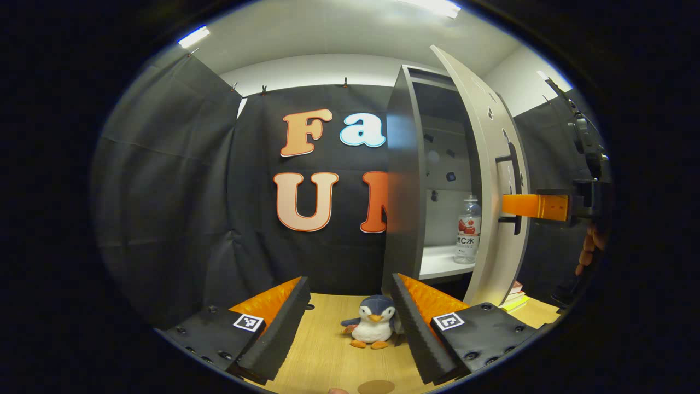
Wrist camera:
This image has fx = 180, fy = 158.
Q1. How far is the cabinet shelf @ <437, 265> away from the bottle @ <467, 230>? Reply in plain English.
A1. The distance separating the cabinet shelf @ <437, 265> and the bottle @ <467, 230> is roughly 128 mm.

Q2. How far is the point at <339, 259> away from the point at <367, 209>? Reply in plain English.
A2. The distance separating the point at <339, 259> and the point at <367, 209> is roughly 282 mm.

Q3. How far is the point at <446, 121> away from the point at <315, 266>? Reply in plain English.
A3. The distance separating the point at <446, 121> and the point at <315, 266> is roughly 976 mm.

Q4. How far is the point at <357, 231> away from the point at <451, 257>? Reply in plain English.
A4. The distance separating the point at <357, 231> and the point at <451, 257> is roughly 420 mm.

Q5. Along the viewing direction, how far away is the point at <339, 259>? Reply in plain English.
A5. The range from the camera to the point at <339, 259> is 735 mm.

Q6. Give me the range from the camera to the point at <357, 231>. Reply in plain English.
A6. From the viewpoint of this photo, the point at <357, 231> is 740 mm away.

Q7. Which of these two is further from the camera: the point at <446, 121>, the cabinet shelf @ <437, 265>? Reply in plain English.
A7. In this photo, of the point at <446, 121> and the cabinet shelf @ <437, 265>, the more distant one is the point at <446, 121>.

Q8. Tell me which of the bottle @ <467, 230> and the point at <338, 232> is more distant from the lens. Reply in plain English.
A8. From the camera's viewpoint, the farther of the bottle @ <467, 230> and the point at <338, 232> is the point at <338, 232>.

